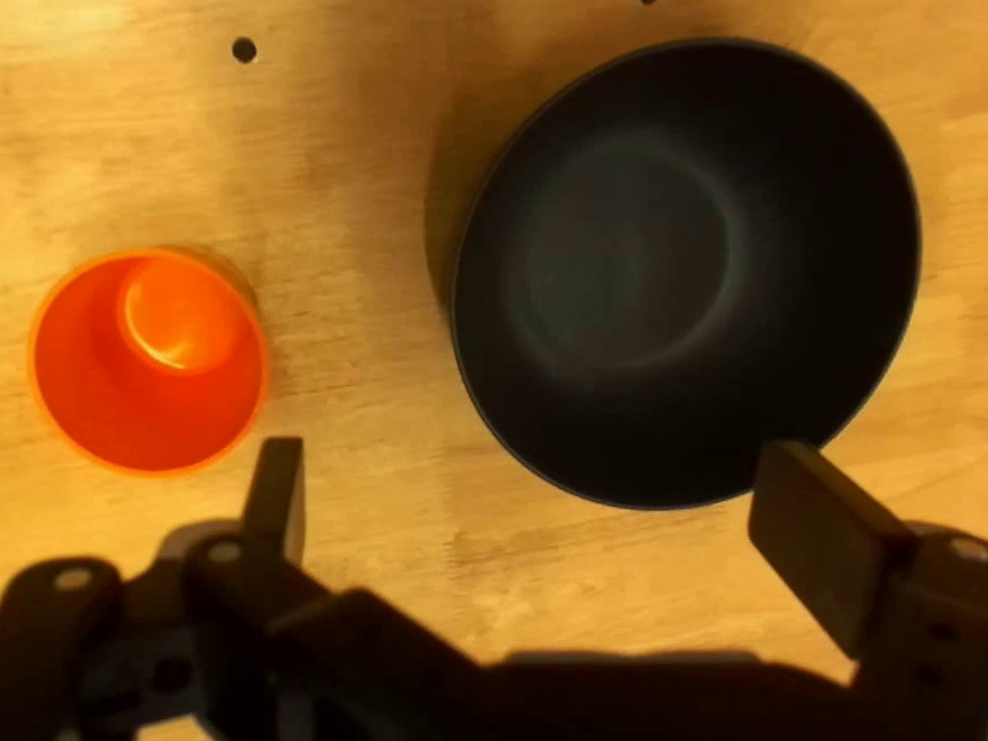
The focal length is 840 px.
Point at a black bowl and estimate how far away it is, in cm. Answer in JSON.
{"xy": [687, 263], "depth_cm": 36.1}
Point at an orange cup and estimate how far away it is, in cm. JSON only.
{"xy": [151, 361], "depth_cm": 36.0}
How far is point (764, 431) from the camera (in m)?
0.346
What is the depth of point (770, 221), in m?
0.353
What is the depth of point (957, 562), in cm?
11.2
